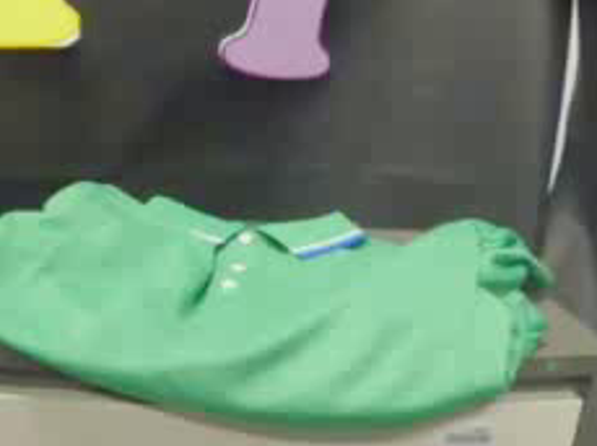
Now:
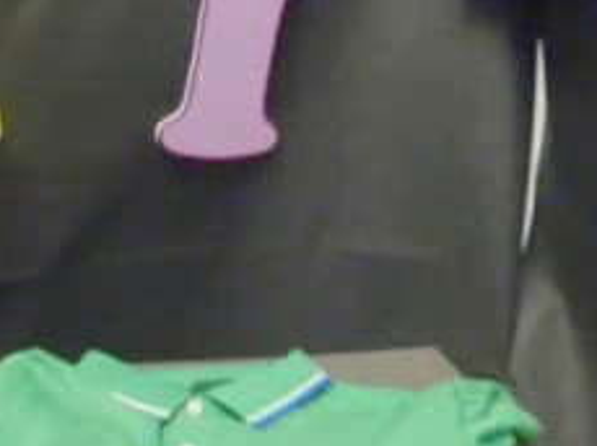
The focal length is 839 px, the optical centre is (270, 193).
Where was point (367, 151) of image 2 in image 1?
[411, 83]
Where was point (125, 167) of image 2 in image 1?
[189, 79]
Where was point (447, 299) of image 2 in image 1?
hidden
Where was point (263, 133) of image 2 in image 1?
[317, 58]
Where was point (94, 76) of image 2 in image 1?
out of view
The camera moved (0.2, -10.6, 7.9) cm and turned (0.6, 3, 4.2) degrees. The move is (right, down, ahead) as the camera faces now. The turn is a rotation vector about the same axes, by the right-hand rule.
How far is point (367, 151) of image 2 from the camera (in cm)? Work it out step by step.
Same point in image 1: (411, 83)
Lens distortion: too large to triangulate
Depth by eye: about 98.4 cm
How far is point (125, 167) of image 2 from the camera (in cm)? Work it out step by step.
Same point in image 1: (189, 79)
Lens distortion: too large to triangulate
Depth by eye: about 94.1 cm
